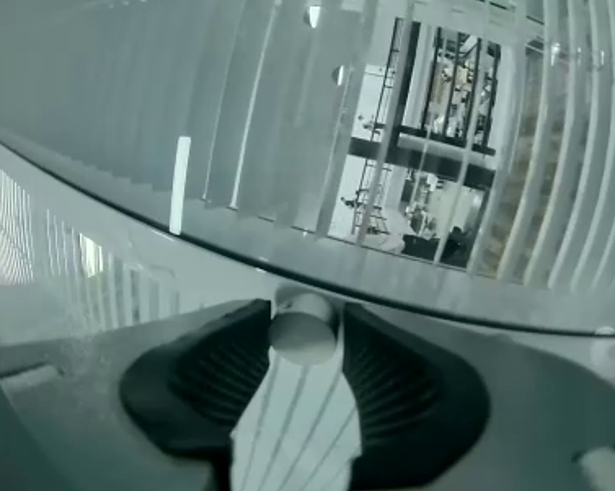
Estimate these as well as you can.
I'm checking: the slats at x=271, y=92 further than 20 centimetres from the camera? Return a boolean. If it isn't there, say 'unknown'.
false

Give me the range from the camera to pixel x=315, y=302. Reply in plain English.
In this image, the depth of pixel x=315, y=302 is roughly 11 centimetres.

